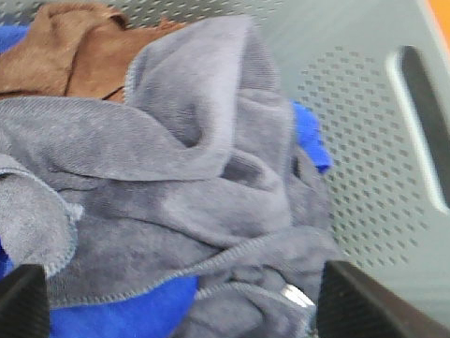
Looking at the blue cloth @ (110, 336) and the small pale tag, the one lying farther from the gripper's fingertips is the small pale tag.
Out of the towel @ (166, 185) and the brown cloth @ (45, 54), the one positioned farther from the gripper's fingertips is the brown cloth.
